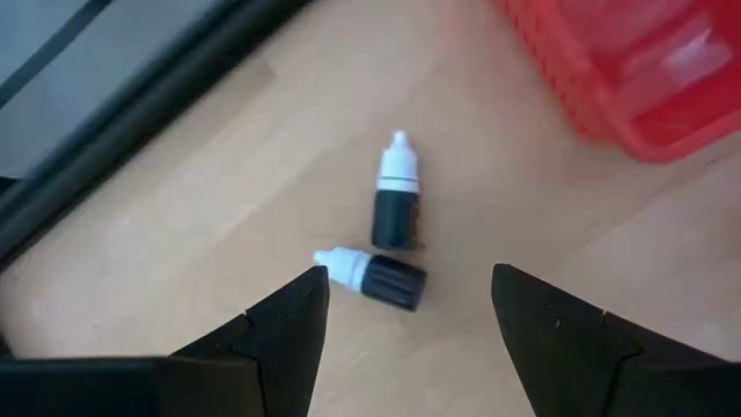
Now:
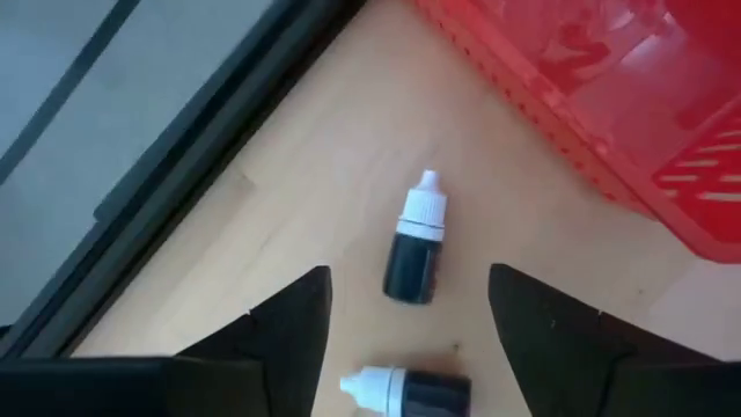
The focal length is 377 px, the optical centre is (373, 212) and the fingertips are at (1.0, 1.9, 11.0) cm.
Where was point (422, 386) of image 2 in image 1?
[384, 268]
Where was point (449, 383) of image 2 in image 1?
[408, 270]
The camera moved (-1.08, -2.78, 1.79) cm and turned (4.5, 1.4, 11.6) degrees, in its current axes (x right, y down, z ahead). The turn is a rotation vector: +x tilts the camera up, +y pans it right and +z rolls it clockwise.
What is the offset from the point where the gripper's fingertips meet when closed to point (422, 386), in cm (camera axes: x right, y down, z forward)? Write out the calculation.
Same point in image 1: (384, 268)
Lens distortion: small
Corrected for the turn = (384, 268) rotated by (-4.5, -1.4, -11.6) degrees = (389, 296)
Parallax in y = 296 - 386 = -90 px
Pixels from centre = 296 - 212 = 84 px
Depth = (focal length · move down - pixels from centre · move ahead) / parallax = (377 · (-2.78) - 84 · 1.79) / (-90) = (-1048.06 - 150.36) / (-90) = -1198.42 / (-90) = 13.3 cm
Right of the camera = (x - centre x) · depth / focal length = (422 - 373) · 13.3 / 377 = 1.7 cm
Down from the camera = (y - centre y) · depth / focal length = (386 - 212) · 13.3 / 377 = 6.1 cm
Offset = (right, down, depth) - fingertips = (1.7, 6.1, 13.3) - (1.0, 1.9, 11.0) = (0.7, 4.2, 2.3) cm
Is that point where the fingertips would close? no
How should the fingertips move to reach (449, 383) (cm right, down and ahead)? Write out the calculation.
Same point in image 1: (408, 270)
Lens distortion: small
Corrected for the turn = (408, 270) rotated by (-4.5, -1.4, -11.6) degrees = (413, 293)
Parallax in y = 293 - 383 = -90 px
Pixels from centre = 293 - 212 = 81 px
Depth = (focal length · move down - pixels from centre · move ahead) / parallax = (377 · (-2.78) - 81 · 1.79) / (-90) = (-1048.06 - 144.99) / (-90) = -1193.05 / (-90) = 13.3 cm
Right of the camera = (x - centre x) · depth / focal length = (449 - 373) · 13.3 / 377 = 2.7 cm
Down from the camera = (y - centre y) · depth / focal length = (383 - 212) · 13.3 / 377 = 6.0 cm
Offset = (right, down, depth) - fingertips = (2.7, 6.0, 13.3) - (1.0, 1.9, 11.0) = (1.7, 4.1, 2.3) cm
Is that point where the fingertips would close? no
